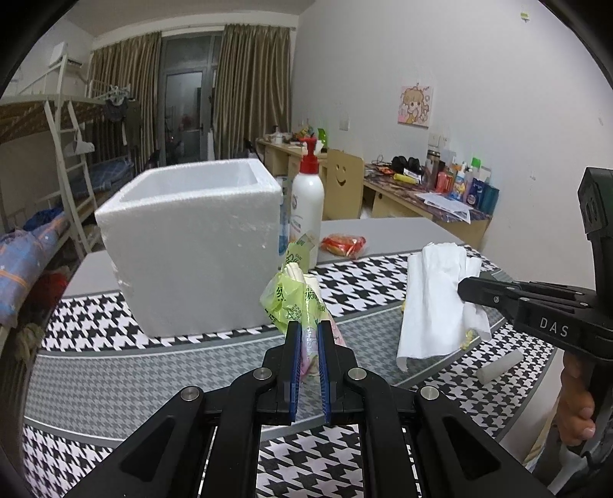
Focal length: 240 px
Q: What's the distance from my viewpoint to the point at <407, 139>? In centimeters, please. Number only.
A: 137.3
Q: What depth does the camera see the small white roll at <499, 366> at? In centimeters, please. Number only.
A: 21.0
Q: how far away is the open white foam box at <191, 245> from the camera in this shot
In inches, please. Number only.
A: 7.3
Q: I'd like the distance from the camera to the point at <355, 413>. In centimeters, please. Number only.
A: 6.6
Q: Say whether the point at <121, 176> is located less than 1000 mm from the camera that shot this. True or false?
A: False.
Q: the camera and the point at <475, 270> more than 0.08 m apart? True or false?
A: True.
